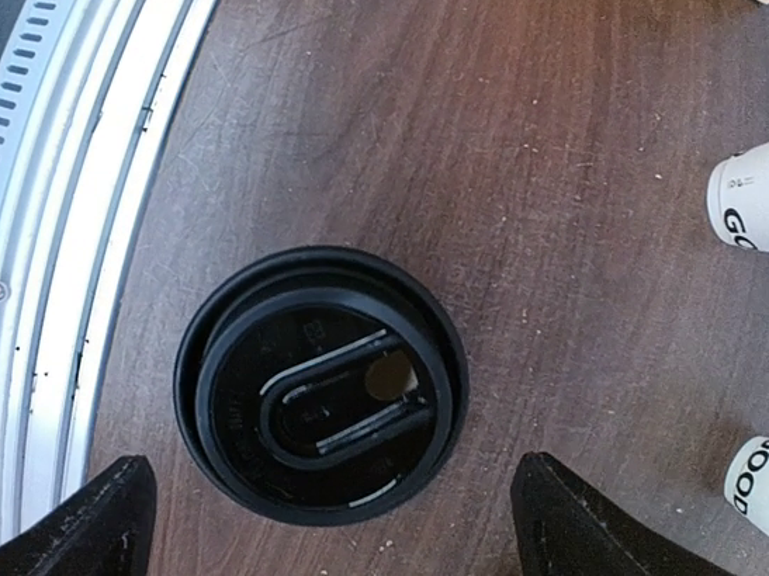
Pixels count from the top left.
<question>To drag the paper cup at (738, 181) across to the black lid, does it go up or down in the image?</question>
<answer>Down</answer>
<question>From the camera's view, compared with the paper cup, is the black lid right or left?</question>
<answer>Left</answer>
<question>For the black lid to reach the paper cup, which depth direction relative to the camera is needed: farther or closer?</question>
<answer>Farther</answer>
